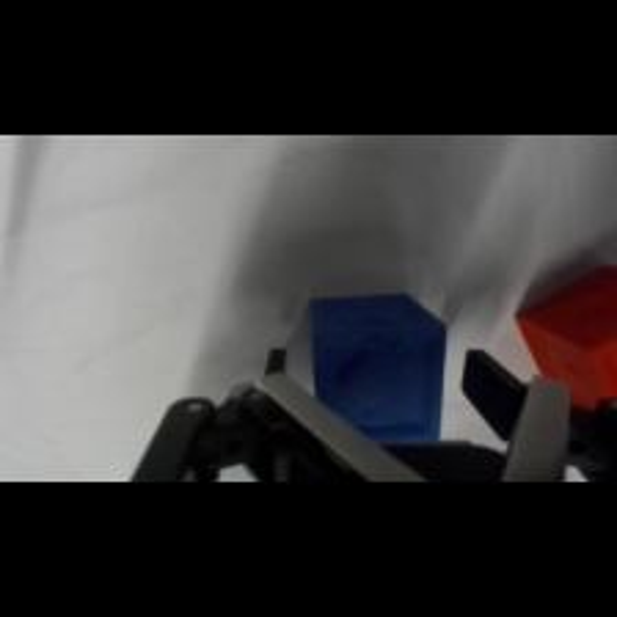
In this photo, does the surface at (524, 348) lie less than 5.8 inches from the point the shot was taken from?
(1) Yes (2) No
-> 2
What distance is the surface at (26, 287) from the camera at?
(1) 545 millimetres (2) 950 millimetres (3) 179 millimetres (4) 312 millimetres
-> 3
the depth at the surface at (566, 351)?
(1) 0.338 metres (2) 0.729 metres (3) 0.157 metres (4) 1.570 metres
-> 3
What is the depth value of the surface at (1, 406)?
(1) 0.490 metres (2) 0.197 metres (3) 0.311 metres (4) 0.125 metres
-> 2
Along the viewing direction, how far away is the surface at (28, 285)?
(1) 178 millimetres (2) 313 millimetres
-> 1
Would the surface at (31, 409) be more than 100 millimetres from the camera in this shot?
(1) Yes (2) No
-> 1
